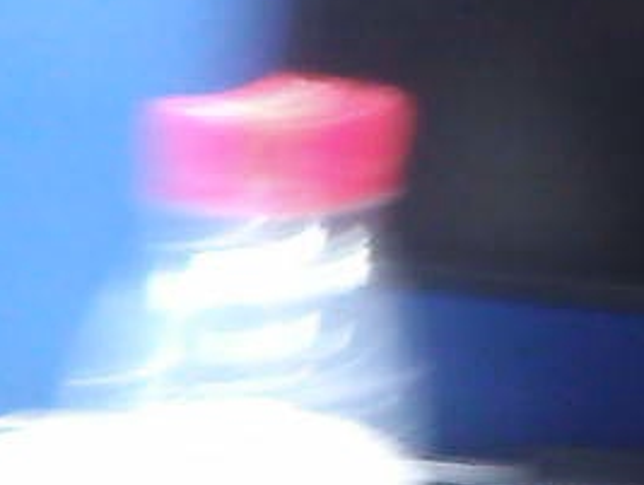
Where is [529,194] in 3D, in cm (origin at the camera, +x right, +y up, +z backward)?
(7.8, 1.8, -43.0)

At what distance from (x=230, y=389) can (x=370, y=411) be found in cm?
40.0

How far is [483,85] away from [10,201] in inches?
8.73

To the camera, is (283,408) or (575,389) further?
(575,389)

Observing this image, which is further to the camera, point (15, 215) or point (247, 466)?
point (15, 215)

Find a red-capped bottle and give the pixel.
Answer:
(256, 428)

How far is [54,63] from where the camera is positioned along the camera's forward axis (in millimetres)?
478

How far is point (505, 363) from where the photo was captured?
600 millimetres

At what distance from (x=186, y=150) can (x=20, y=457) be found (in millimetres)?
327

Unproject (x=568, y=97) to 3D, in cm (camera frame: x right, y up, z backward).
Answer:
(9.0, 5.3, -42.0)

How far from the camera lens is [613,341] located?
0.604 m

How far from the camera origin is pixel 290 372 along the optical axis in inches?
7.99

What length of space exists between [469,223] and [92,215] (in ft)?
0.588

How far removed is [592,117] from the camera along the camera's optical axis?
1.389 feet

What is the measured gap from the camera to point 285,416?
0.202 meters

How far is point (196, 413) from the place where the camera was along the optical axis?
203mm

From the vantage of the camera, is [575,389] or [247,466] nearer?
[247,466]

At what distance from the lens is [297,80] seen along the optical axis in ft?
1.316
